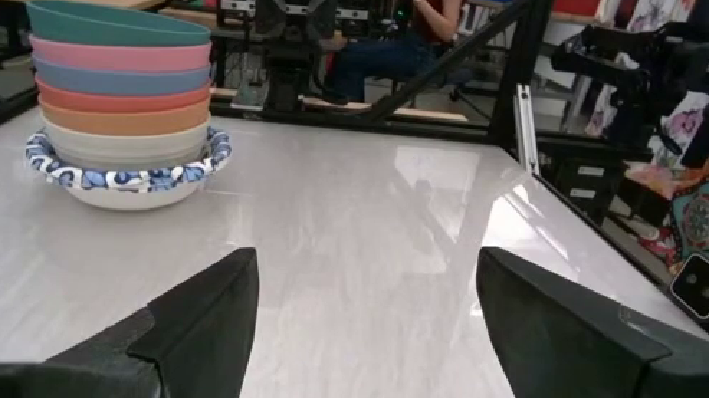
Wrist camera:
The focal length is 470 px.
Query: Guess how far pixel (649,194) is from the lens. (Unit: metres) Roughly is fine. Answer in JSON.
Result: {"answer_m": 3.60}
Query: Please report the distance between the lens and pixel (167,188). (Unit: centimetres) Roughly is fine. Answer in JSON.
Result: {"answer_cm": 43}
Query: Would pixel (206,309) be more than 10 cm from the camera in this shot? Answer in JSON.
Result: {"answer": false}
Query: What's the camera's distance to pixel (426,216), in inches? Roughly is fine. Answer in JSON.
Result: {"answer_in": 23}
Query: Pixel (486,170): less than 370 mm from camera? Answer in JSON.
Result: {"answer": false}
